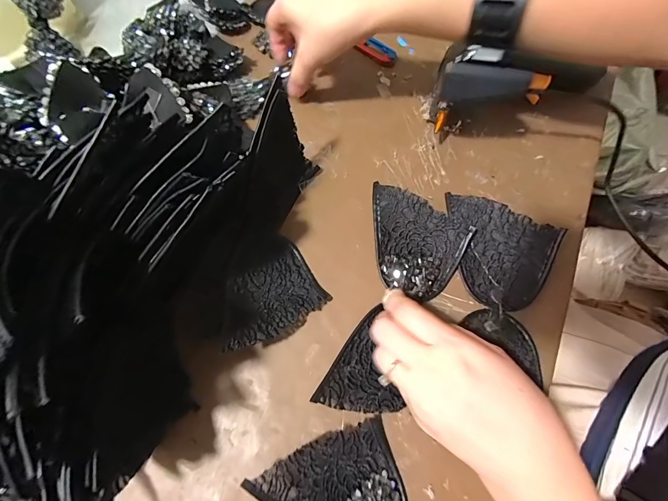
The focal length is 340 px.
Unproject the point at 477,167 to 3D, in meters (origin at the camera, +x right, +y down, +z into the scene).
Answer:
(0.151, -0.088, 0.363)

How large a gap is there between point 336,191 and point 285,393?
0.649ft

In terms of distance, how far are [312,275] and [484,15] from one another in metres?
0.245

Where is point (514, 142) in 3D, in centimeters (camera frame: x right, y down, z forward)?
(19.5, -11.7, 37.2)

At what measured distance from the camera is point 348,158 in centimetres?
36.8

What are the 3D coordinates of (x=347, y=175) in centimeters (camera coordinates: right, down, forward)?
(1.4, -7.9, 36.2)

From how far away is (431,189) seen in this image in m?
0.352

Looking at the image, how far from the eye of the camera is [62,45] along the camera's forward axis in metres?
0.407

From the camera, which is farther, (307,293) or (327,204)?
(327,204)

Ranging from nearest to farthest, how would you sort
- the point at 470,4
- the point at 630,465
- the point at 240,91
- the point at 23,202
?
the point at 23,202 < the point at 470,4 < the point at 630,465 < the point at 240,91

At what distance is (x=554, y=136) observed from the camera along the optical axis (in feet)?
1.230

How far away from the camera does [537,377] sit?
0.909ft

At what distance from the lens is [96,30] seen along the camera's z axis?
1.451ft

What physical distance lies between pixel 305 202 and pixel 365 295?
113mm

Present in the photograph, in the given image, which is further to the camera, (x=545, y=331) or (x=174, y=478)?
(x=545, y=331)

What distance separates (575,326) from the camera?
412mm

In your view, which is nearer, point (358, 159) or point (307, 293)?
point (307, 293)

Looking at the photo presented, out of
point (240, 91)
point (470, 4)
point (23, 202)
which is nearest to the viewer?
point (23, 202)

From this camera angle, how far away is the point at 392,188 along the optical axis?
0.330m

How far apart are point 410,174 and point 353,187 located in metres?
0.062

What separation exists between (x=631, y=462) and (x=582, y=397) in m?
0.063

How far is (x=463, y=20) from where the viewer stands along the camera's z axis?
0.265 metres

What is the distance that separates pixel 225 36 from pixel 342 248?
31.7 cm
